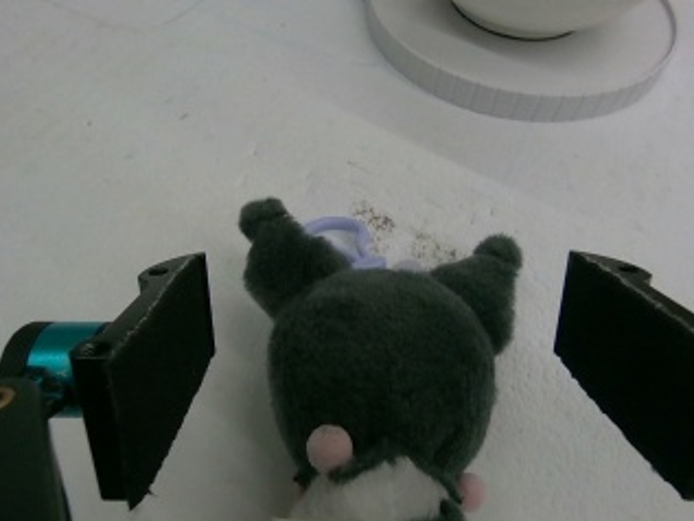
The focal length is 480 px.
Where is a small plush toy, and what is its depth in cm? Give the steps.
Location: (390, 336)
Edges: (268, 358), (494, 387)
Size in pixels = sqrt((494 - 268)^2 + (387 - 358)^2) = 228 px
Physical size: about 5.7 cm
Distance from the camera = focal length * physical size / size in pixels = 480 * 5.7 / 228 = 12.0 cm
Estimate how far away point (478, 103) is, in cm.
23.1
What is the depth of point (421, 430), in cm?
10.5
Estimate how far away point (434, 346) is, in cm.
11.3
